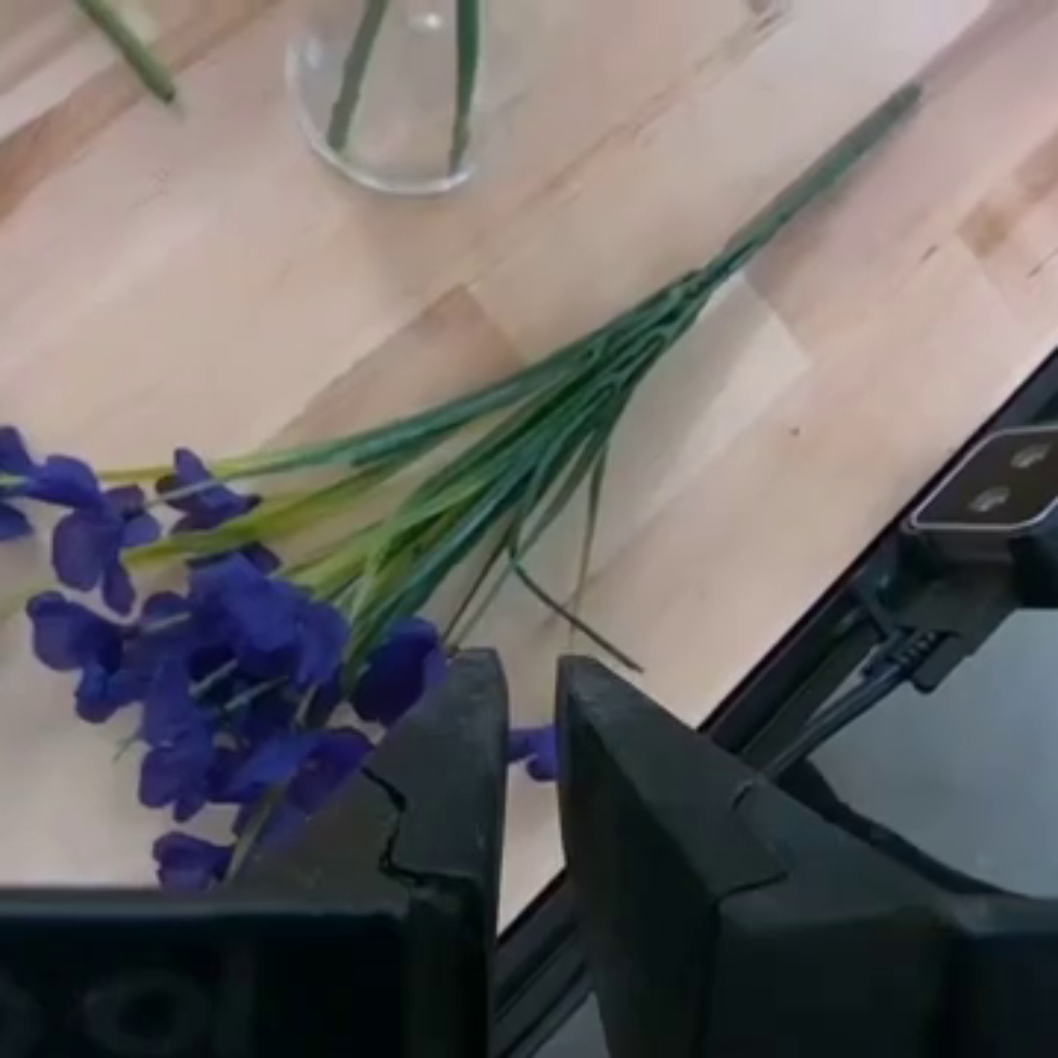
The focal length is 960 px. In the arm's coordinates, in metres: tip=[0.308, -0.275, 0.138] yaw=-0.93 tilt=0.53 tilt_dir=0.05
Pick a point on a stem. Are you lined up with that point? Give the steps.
Stem: at (365, 54)
Where the gripper would land: (361, 664)
Gap right in the picture: about 0.007 m
Gap up in the picture: about 0.155 m
Picture right, in the arm's axes = (cos(yaw), sin(yaw)) = (cos(-0.93), sin(-0.93)) = (0.598, -0.802)
Picture up, in the arm's axes = (-sin(yaw), cos(yaw)) = (0.802, 0.598)
Move = gap right * picture right + gap up * picture up = 0.007 * (0.598, -0.802) + 0.155 * (0.802, 0.598) = (0.128, 0.087) m
Target = tip + move = (0.308, -0.275) + (0.128, 0.087) = (0.436, -0.188) m
Length of the move = sqrt(0.128^2 + 0.087^2) = 0.155 m
Lined up (within 0.02 m)? 0.155 >= 0.02, so no
